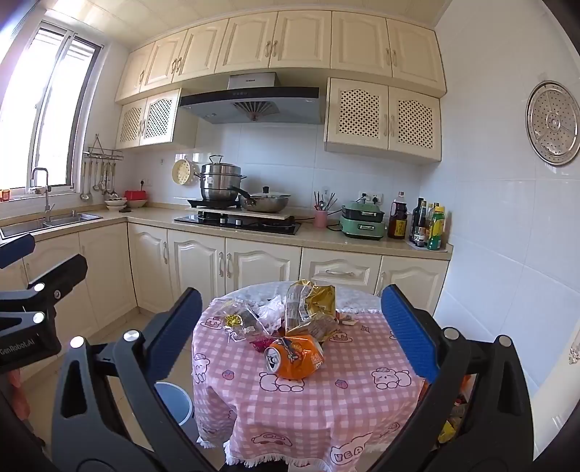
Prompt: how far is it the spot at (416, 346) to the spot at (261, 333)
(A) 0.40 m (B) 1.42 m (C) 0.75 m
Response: A

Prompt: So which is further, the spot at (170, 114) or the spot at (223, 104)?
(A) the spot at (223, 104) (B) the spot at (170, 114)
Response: B

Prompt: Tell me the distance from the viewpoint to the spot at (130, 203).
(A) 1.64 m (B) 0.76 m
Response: A

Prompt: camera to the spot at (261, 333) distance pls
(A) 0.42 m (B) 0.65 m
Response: A

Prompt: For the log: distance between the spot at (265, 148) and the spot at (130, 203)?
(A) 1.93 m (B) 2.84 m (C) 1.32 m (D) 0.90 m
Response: C

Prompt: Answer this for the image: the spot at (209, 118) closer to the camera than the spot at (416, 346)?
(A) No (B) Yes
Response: A

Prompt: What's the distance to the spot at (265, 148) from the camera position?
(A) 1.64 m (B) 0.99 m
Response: A

